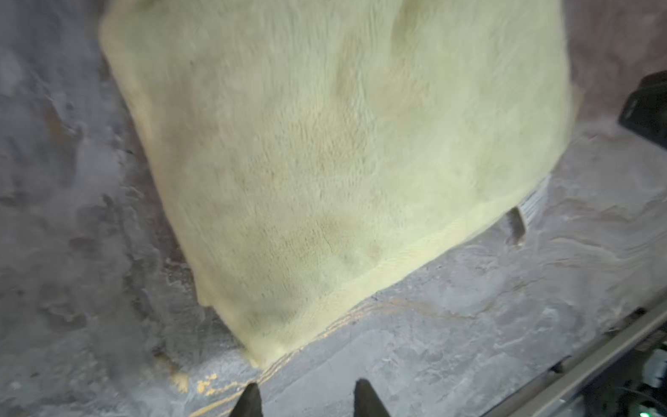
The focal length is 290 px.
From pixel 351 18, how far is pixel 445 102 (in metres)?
0.045

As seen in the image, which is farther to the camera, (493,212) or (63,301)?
(493,212)

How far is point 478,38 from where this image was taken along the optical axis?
0.111 metres

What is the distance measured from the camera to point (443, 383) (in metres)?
0.179

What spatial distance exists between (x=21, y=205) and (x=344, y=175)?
10.7cm

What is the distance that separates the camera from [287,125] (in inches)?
3.74

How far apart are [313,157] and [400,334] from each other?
0.111 m

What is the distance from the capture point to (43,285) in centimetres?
8.6

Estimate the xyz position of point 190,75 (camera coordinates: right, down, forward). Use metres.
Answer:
(-0.045, -0.039, 0.089)

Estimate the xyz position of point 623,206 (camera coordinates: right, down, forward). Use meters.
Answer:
(0.231, 0.000, 0.254)

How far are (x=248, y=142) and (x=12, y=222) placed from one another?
79mm

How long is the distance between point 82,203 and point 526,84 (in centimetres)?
17.2

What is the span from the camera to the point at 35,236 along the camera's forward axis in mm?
85

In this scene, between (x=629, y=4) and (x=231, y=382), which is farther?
(x=629, y=4)

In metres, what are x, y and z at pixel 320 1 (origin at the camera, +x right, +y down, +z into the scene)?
(-0.005, -0.056, 0.089)

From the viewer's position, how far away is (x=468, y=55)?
0.112 m

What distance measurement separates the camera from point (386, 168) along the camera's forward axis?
0.372ft

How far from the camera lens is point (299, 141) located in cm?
9.7

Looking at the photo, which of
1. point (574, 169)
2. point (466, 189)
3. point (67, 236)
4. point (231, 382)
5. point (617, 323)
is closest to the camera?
point (67, 236)

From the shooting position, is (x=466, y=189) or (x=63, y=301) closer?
(x=63, y=301)

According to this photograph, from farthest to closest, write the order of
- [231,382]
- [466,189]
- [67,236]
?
1. [466,189]
2. [231,382]
3. [67,236]

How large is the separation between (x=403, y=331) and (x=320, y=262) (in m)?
0.075

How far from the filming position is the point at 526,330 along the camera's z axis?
0.699 feet
